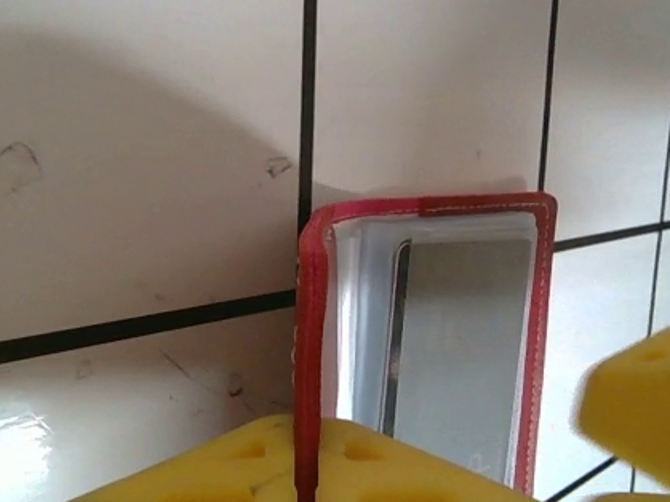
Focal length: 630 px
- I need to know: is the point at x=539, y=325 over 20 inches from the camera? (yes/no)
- No.
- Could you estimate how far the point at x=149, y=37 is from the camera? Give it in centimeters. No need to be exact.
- 11 centimeters.
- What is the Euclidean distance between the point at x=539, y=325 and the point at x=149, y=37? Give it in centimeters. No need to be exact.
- 16 centimeters.
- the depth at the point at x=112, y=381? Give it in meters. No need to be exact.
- 0.12 meters.
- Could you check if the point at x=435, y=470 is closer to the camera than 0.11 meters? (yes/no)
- Yes.
